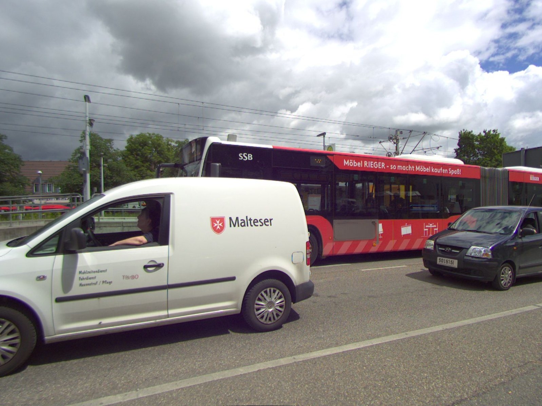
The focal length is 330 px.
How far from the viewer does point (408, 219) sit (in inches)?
386

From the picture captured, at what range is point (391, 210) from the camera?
12.2 metres

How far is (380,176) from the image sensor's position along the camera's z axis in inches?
481

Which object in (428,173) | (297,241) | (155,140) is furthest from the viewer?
(155,140)

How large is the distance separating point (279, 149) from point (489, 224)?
515 cm

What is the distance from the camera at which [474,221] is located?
812cm

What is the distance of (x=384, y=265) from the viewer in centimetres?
858

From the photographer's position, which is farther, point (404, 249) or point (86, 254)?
point (404, 249)

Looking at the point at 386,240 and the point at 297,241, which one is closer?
the point at 297,241

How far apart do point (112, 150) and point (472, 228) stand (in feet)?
94.4

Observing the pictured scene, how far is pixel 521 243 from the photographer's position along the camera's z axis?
6.51 m

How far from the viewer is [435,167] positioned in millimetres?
10343

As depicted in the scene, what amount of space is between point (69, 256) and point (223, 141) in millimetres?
5106

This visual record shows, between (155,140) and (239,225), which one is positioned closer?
(239,225)

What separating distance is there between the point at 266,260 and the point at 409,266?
580cm

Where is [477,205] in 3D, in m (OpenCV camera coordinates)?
(6.80, 0.09, 11.19)

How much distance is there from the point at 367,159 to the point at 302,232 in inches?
213

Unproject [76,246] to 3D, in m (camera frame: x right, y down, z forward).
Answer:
(-1.75, 0.37, 2.95)

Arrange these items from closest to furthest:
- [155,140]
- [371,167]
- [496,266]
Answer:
[496,266]
[371,167]
[155,140]

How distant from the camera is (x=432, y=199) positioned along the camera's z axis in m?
11.2

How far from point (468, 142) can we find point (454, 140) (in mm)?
2157

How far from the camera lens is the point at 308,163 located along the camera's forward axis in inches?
327

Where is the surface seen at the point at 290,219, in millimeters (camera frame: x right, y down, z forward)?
(251, 200, 4271)
